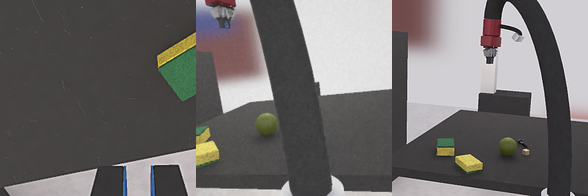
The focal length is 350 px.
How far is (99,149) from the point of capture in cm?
56.4

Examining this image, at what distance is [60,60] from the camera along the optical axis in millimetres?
478

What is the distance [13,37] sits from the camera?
0.465 meters

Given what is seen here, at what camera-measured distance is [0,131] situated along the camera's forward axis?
55.9 centimetres

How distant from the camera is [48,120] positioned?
53.9 cm

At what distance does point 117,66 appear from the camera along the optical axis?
1.557ft
